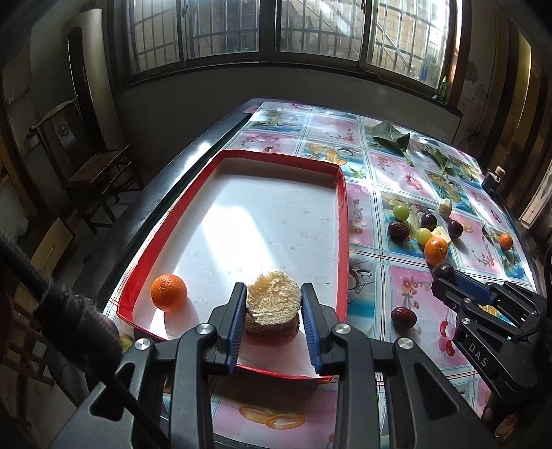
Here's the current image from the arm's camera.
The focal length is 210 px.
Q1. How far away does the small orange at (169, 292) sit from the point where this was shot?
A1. 6.6 in

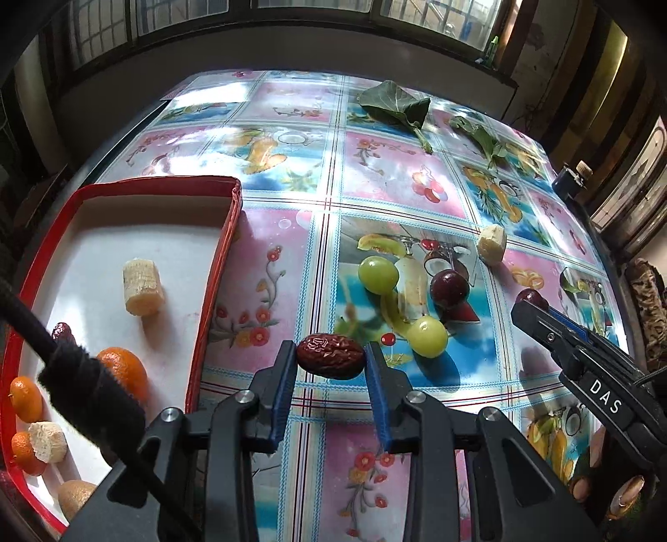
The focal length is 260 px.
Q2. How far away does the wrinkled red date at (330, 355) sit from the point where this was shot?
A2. 4.4 in

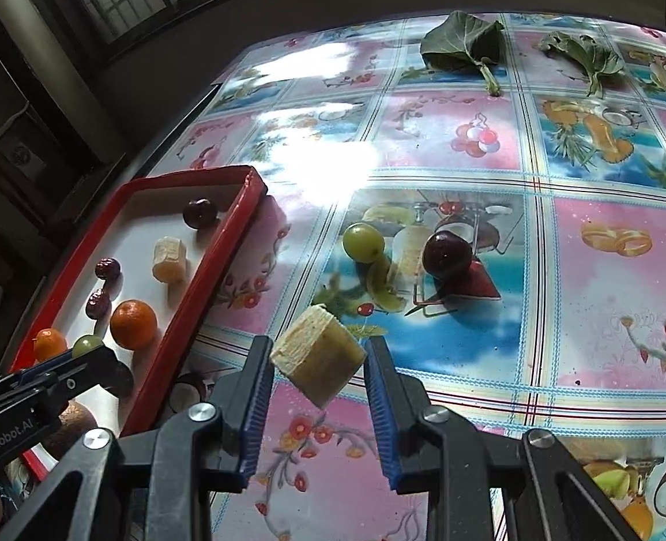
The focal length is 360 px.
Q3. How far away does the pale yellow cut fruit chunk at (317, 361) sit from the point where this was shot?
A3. 4.4 in

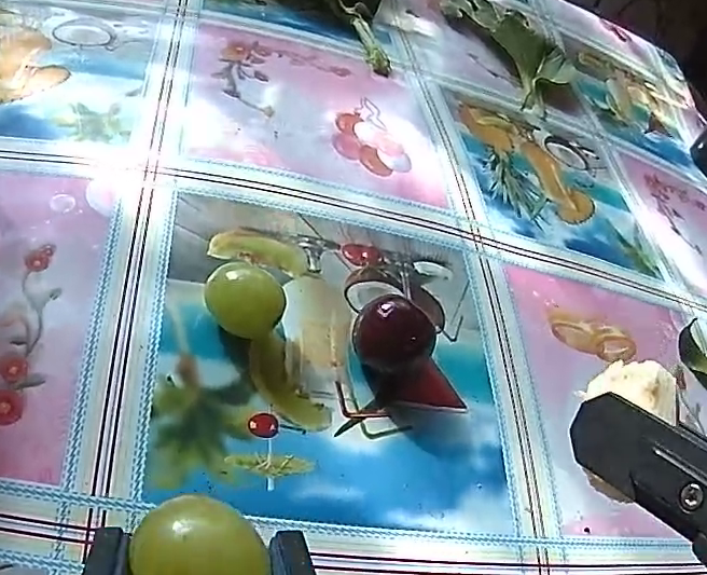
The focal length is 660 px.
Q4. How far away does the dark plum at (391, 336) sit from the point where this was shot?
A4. 8.5 in

